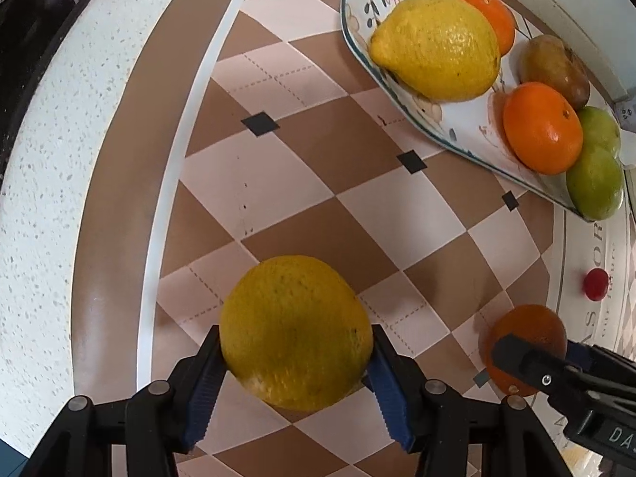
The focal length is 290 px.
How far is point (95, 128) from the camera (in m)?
0.132
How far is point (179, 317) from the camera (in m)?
0.140
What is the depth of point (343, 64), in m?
0.145
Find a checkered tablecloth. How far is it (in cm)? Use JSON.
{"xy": [293, 177], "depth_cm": 14.4}
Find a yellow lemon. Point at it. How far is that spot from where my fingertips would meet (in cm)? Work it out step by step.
Where the fingertips would meet: pixel (294, 329), depth ≈ 13.1 cm
Yellow lemon: pixel (295, 333), depth ≈ 8.6 cm
Ahead = object depth - fingertip depth = 8.6 - 13.1 = -4.5 cm
Right of the fingertips ≈ 0.0 cm
Down from the fingertips ≈ -1.1 cm
Distance = √(ahead² + right² + down²) = √((-4.5)² + 0.0² + (-1.1)²) = 4.6 cm
